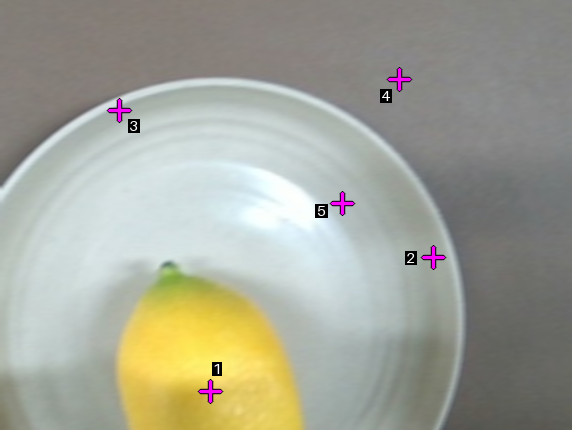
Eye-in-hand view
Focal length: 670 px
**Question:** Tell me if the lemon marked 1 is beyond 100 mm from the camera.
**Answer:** yes

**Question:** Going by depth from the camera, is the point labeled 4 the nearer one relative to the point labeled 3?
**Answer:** no

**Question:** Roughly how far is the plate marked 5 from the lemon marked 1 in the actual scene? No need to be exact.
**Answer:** Around 95 mm, point to point.

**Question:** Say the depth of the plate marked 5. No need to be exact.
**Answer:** Somewhere near 266 mm.

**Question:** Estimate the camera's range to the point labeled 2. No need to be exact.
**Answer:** Maybe 267 mm.

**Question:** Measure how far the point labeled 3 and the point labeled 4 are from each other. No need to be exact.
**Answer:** I get 118 mm.

